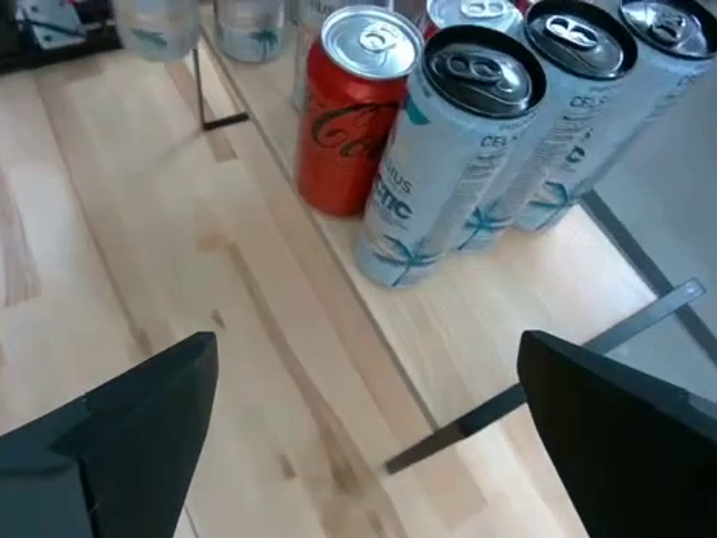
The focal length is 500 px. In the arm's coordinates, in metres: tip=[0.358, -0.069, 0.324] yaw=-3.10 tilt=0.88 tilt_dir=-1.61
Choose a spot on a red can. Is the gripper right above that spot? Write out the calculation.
Red can: at (359, 108)
Where the gripper would land: (306, 500)
Offset right in the image: about 0.010 m
Offset up in the image: about 0.160 m
Image right, in the arm's axes = (cos(yaw), sin(yaw)) = (cos(-3.10), sin(-3.10)) = (-0.999, -0.042)
Image up, in the arm's axes = (-sin(yaw), cos(yaw)) = (0.042, -0.999)
Move = offset right * image right + offset up * image up = 0.010 * (-0.999, -0.042) + 0.160 * (0.042, -0.999) = (-0.003, -0.160) m
New position = tip + move = (0.358, -0.069) + (-0.003, -0.160) = (0.355, -0.229) m
Length of the move = sqrt((-0.003)^2 + (-0.160)^2) = 0.160 m
Lined up (within 0.02 m)? 0.160 >= 0.02, so no
